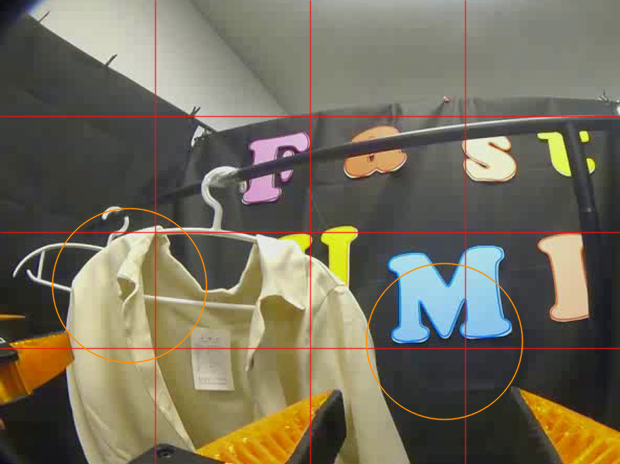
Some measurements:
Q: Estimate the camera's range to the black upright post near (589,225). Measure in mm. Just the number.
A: 195
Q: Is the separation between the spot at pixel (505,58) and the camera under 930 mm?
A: nope
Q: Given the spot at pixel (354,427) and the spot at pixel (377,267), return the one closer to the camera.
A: spot at pixel (354,427)
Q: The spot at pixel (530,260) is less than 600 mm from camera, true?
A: nope
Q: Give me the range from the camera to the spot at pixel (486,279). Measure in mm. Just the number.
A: 839
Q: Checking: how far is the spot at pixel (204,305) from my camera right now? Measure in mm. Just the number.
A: 400
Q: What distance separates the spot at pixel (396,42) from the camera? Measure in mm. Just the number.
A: 2128
